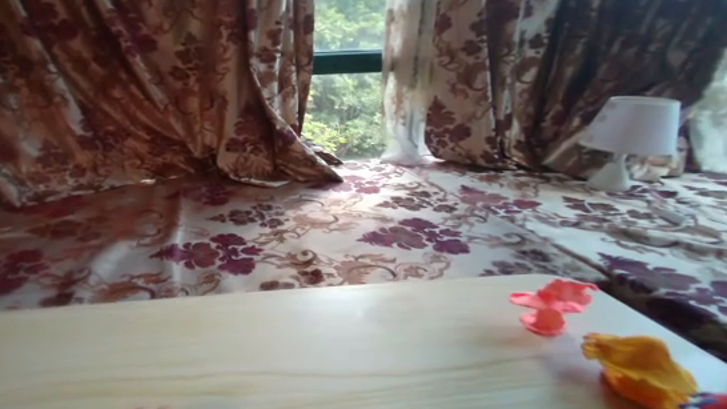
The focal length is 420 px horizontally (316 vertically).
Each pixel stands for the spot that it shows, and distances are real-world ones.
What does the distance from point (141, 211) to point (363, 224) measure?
23.49 inches

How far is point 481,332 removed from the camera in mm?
479

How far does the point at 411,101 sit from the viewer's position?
1585 millimetres

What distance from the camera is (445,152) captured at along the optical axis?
5.350 ft

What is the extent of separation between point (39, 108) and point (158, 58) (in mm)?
431

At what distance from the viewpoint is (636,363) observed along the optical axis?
407 millimetres

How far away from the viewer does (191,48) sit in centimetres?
120.1

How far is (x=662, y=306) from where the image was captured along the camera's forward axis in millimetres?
859

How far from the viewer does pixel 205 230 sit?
3.213 ft

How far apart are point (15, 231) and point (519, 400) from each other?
1.080 meters

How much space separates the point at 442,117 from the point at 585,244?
2.459ft

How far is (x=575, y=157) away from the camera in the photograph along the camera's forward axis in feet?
5.116

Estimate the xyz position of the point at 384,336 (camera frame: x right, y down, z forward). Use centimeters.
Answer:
(1.5, 16.8, 44.9)

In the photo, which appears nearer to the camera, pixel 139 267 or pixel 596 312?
pixel 596 312

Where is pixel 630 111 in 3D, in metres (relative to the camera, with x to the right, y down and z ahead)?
(0.664, -0.332, 1.297)

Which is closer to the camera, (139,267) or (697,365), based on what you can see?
(697,365)

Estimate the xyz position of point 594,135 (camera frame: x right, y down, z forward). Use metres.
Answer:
(0.587, -0.254, 1.312)

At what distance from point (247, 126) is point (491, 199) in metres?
0.754

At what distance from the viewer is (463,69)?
4.738ft

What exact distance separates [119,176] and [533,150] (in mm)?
1474
